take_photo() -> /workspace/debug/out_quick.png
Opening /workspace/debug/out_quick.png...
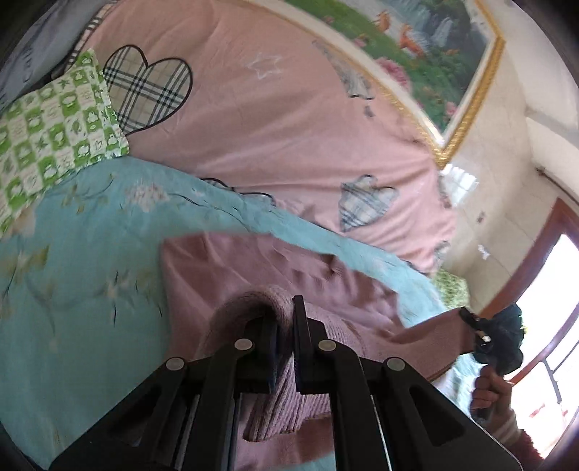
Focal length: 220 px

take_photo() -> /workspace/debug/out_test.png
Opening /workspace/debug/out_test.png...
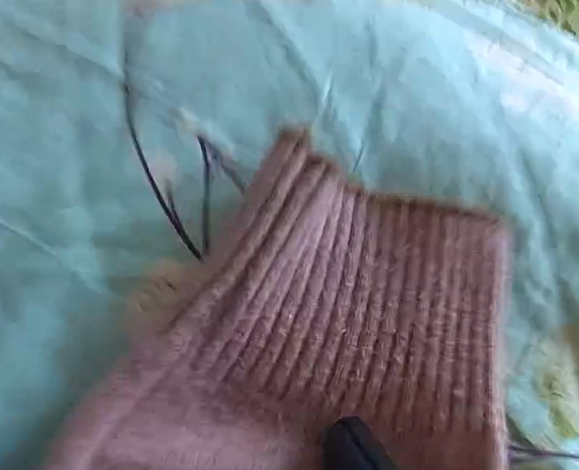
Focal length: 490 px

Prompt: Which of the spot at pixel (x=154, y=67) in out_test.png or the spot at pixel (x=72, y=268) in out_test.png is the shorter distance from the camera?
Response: the spot at pixel (x=72, y=268) in out_test.png

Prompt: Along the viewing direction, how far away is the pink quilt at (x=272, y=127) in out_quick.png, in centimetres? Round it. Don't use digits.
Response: thirty-seven centimetres

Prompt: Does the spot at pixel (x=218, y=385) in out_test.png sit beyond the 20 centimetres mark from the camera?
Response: no

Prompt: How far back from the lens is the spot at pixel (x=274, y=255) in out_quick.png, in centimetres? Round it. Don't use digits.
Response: thirty-six centimetres

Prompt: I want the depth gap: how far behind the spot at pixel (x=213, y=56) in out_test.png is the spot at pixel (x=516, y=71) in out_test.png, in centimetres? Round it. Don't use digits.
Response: six centimetres

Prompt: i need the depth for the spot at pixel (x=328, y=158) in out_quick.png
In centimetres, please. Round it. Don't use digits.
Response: forty-five centimetres

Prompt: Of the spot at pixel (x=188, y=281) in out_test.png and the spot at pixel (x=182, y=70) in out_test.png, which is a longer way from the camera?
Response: the spot at pixel (x=182, y=70) in out_test.png

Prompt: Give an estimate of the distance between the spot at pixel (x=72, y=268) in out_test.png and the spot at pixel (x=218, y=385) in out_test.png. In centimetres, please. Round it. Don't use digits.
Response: six centimetres

